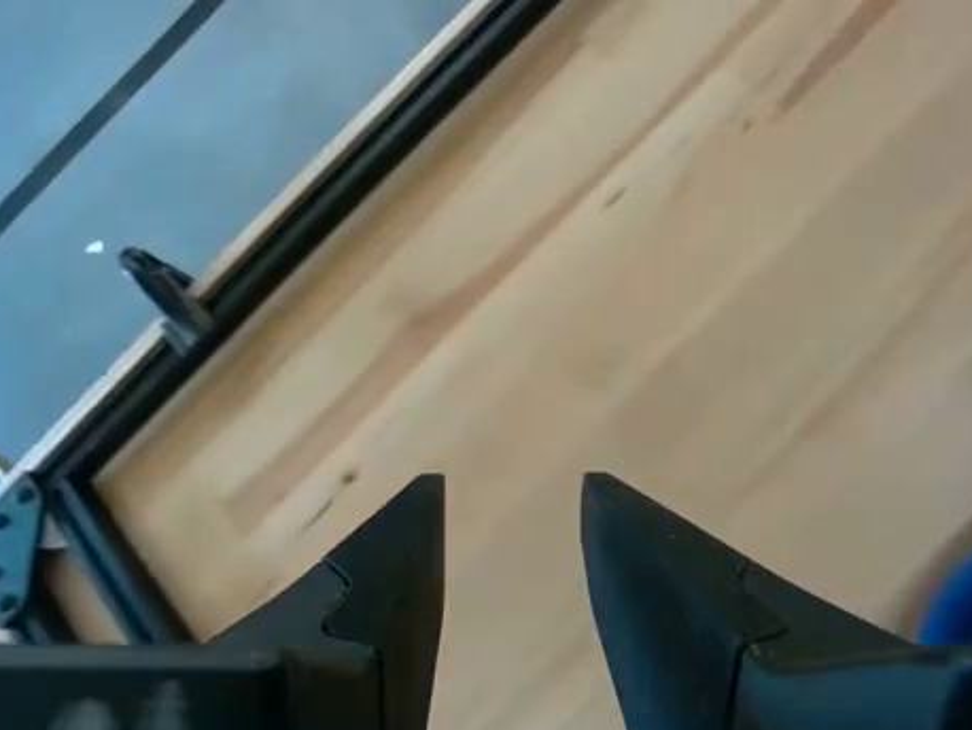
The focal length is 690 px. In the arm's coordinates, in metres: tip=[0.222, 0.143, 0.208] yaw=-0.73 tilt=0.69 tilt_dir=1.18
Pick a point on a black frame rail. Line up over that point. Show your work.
Black frame rail: at (51, 497)
Spot straight below the gripper: (613, 563)
Error right in the image ≈ -0.301 m
Error up in the image ≈ 0.038 m
Image right, in the arm's axes = (cos(yaw), sin(yaw)) = (cos(-0.73), sin(-0.73)) = (0.745, -0.667)
Image up, in the arm's axes = (-sin(yaw), cos(yaw)) = (0.667, 0.745)
Move = error right × image right + error up × image up = -0.301 × (0.745, -0.667) + 0.038 × (0.667, 0.745) = (-0.199, 0.229) m
Target = tip + move = (0.222, 0.143) + (-0.199, 0.229) = (0.023, 0.372) m
Distance to move = √((-0.199)² + 0.229²) = 0.303 m
Lined up to begin with (within 0.02 m)? 0.303 ≥ 0.02, so no
